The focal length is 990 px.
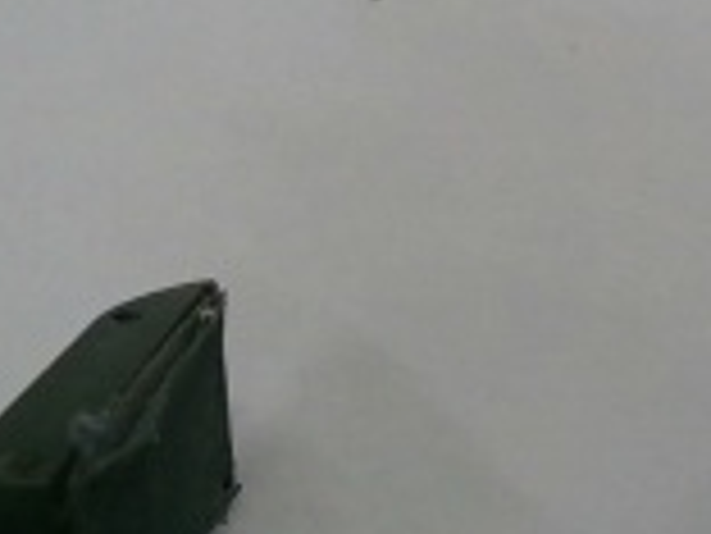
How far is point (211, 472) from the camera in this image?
9.0 centimetres

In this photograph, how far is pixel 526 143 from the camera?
0.414ft

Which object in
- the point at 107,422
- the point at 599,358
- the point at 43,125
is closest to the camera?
the point at 107,422

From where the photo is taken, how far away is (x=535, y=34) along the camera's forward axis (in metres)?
0.135

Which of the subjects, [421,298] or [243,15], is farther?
[243,15]

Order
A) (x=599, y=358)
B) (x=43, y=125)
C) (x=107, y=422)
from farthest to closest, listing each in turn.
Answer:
1. (x=43, y=125)
2. (x=599, y=358)
3. (x=107, y=422)

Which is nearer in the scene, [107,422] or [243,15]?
[107,422]

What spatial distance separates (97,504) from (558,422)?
56 millimetres

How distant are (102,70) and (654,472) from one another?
0.089m

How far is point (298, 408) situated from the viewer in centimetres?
11.1

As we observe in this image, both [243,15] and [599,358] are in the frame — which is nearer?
[599,358]

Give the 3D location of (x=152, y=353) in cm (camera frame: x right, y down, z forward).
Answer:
(-1.6, 0.7, 8.0)

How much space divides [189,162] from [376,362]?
3.8 cm

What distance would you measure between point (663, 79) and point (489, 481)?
0.198 feet

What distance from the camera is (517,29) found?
0.136 meters

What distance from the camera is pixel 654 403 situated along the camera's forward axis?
107mm

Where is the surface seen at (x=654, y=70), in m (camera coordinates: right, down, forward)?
(0.040, -0.027, 0.130)

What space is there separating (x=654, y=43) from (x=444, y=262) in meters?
0.045

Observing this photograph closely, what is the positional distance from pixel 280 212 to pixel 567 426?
0.145 feet

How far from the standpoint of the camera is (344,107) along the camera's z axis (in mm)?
132

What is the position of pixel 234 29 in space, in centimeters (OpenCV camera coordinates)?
(-1.6, -3.3, 14.1)

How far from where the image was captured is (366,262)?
0.393 feet

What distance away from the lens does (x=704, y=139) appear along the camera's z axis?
0.124 meters
